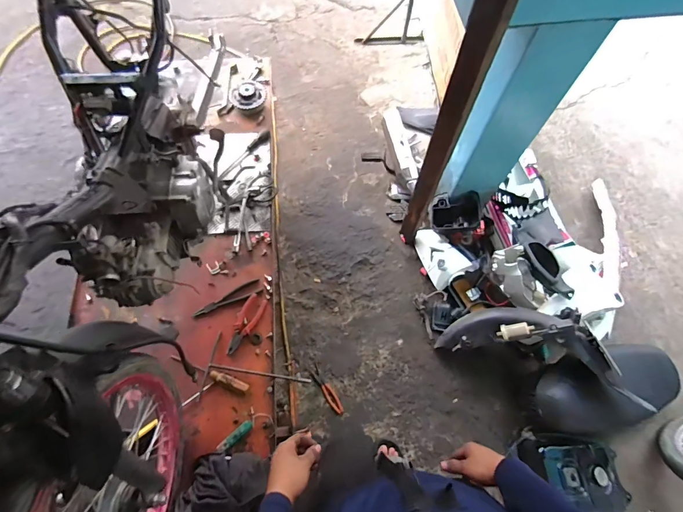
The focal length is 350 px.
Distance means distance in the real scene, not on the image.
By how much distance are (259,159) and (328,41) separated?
4.159 feet

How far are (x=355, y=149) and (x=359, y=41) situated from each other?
777 mm

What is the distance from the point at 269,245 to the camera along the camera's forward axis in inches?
45.09

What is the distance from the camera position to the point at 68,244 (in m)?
0.52

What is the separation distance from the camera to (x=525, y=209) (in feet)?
4.79

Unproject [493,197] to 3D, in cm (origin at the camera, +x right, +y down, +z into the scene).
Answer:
(66.1, -25.4, 154.2)

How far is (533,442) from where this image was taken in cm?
126.3

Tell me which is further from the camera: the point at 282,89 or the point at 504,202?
the point at 282,89

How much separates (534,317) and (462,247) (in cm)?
41.1

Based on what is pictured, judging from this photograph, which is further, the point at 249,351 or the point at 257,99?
the point at 257,99

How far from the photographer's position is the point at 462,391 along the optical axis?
1.38 m

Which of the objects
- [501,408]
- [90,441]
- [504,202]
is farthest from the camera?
[504,202]

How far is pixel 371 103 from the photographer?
76.37 inches

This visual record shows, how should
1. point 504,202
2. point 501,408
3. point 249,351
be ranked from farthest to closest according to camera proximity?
point 504,202, point 501,408, point 249,351

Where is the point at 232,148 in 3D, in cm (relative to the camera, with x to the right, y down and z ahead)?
(-38.0, -37.5, 123.4)

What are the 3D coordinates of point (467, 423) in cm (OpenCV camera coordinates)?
(47.5, 63.3, 133.9)

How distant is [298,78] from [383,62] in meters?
0.52

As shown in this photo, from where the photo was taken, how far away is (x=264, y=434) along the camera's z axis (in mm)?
953

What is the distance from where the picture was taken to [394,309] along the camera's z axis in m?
1.52

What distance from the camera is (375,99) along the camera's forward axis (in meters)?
1.95

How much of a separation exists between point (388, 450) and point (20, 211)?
49.72 inches

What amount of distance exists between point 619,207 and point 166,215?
2.03 m

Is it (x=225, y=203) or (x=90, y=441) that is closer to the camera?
(x=90, y=441)
